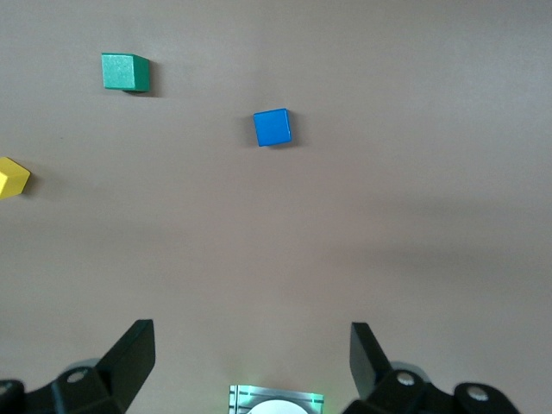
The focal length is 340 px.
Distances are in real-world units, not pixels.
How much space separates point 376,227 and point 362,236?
0.095 feet

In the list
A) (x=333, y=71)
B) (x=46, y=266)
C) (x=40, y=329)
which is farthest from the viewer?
(x=40, y=329)

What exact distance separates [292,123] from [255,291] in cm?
31.1

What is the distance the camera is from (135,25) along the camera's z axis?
0.511m

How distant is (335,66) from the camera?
512mm

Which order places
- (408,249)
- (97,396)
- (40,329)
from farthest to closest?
(40,329)
(408,249)
(97,396)

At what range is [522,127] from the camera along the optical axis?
0.520 metres

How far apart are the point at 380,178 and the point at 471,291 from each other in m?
0.272

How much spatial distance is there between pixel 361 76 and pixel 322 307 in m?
0.410

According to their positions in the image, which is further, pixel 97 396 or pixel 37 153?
pixel 37 153

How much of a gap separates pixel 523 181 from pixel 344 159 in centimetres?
29.7

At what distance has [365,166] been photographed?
0.552 m

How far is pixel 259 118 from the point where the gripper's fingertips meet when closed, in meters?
0.384

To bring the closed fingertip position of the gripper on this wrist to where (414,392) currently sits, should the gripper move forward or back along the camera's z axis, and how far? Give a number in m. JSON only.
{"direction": "back", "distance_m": 0.066}

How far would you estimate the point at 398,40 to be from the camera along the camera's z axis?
497 mm

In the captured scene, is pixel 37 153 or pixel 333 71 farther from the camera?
pixel 37 153

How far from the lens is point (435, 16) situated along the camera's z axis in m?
0.486

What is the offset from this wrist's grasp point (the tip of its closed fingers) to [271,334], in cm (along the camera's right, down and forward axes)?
(-0.3, 18.6, 48.6)

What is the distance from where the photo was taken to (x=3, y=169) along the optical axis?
1.798ft

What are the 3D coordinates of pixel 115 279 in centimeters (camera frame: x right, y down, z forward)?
(-31.3, 13.7, 63.7)

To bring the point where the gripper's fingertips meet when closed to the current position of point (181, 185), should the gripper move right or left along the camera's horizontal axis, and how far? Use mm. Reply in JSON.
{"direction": "left", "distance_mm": 157}

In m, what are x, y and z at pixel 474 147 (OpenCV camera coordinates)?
(0.316, -0.099, 0.533)

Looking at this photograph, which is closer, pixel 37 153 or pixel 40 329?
pixel 37 153

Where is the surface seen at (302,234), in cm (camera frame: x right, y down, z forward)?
(4.2, 4.5, 59.0)

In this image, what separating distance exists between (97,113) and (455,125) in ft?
1.918

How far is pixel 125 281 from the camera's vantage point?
0.637 metres

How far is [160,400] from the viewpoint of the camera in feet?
2.338
